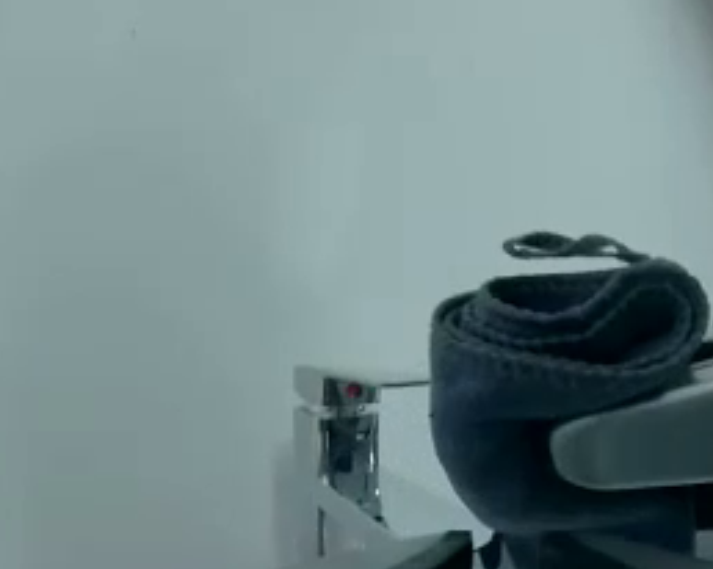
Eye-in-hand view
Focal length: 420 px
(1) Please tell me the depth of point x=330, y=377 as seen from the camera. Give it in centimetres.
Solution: I'd estimate 22.3 centimetres.
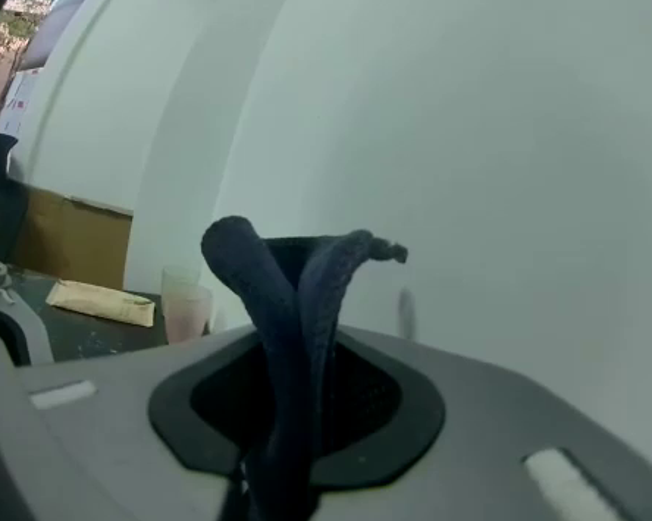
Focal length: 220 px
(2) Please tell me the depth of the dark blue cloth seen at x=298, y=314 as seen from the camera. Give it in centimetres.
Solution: I'd estimate 8.6 centimetres.
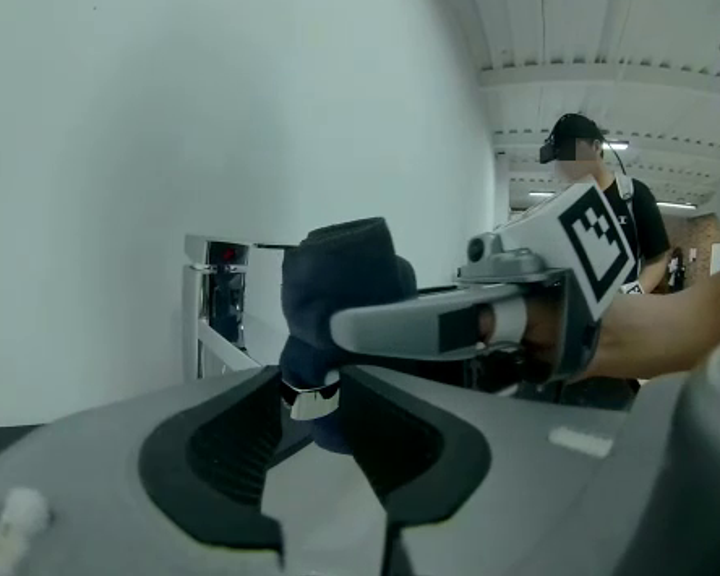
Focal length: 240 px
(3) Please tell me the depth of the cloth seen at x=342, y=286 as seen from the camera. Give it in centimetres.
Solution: I'd estimate 13.6 centimetres.
